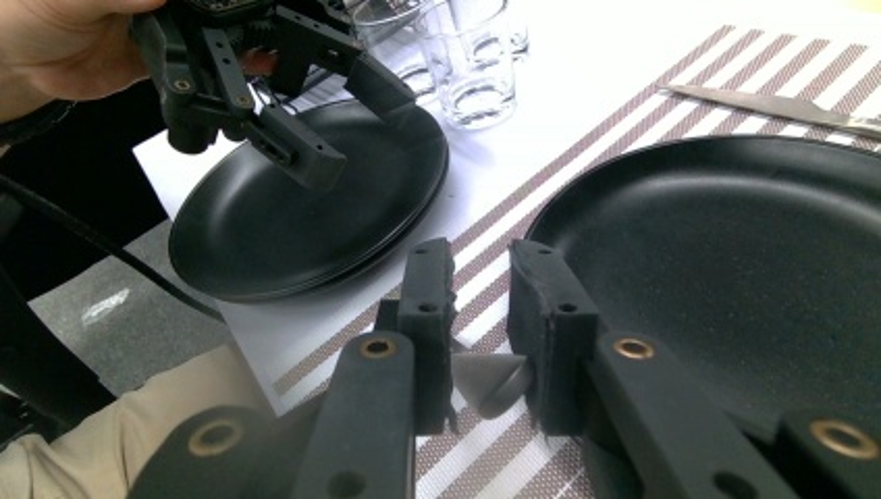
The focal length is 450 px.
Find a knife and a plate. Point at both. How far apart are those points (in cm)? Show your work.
Knife: pixel (776, 107), depth ≈ 29.8 cm
Plate: pixel (273, 240), depth ≈ 32.2 cm
Difference across the image ≈ 35.4 cm
Depth difference = 32.2 - 29.8 = 2.4 cm
Distance = √(difference across the image² + depth difference²) = √(35.4² + 2.4²) = 35.5 cm
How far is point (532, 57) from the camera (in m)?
0.431
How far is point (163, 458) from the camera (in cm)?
5.3
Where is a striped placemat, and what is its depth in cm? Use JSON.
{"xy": [499, 460], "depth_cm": 20.1}
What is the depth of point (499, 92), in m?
0.360
